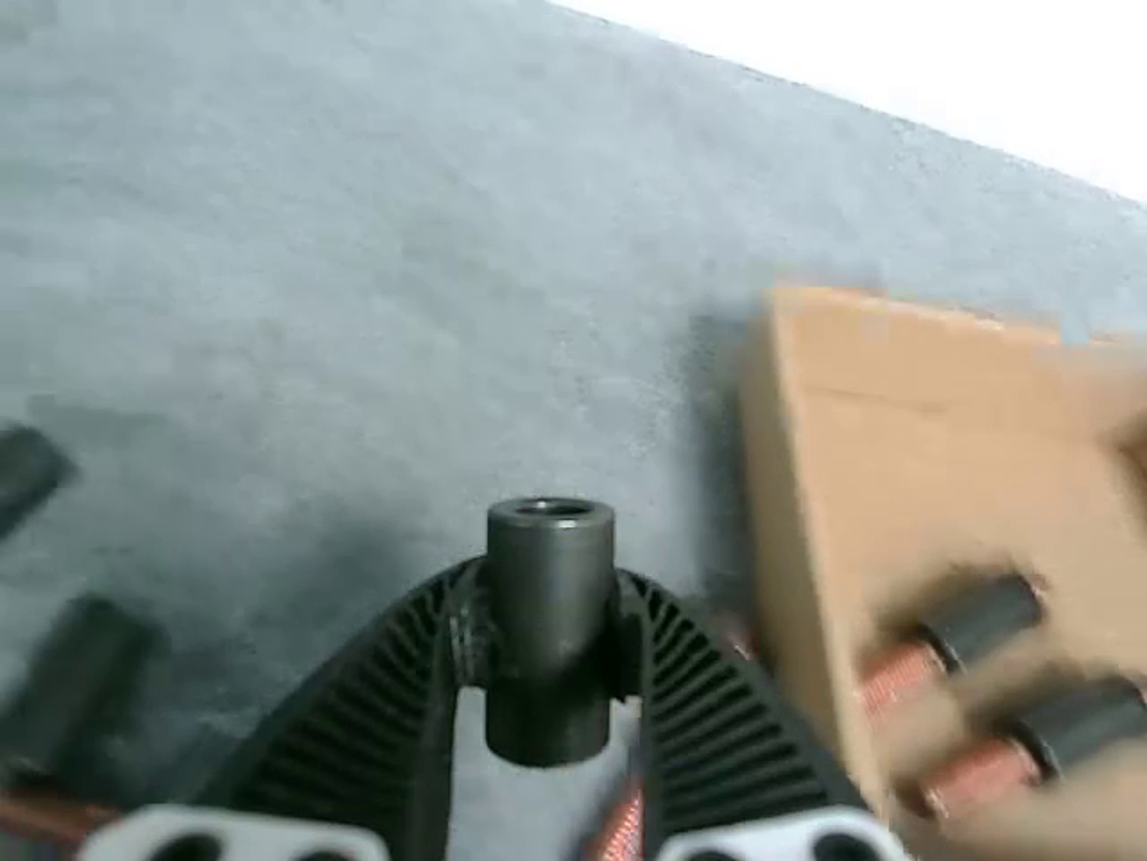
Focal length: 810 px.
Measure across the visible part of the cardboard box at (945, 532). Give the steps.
True size ≈ 12.4 cm
Opposite edges: (945, 309), (945, 757)
Apparent size = 757 − 309 = 448 px
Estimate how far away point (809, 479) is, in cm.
18.7
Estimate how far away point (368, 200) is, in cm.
27.5
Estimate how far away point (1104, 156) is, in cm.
39.2
